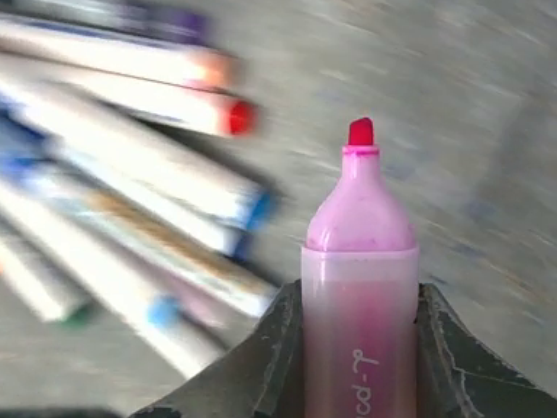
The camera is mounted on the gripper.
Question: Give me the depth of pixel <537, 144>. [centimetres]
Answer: about 17.7 cm

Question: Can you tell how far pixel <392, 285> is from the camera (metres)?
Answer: about 0.128 m

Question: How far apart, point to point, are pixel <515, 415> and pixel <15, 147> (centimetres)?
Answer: about 18.7 cm

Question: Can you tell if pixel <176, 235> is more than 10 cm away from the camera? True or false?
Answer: true

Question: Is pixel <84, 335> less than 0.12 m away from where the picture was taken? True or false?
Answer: false

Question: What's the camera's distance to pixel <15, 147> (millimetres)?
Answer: about 215 mm

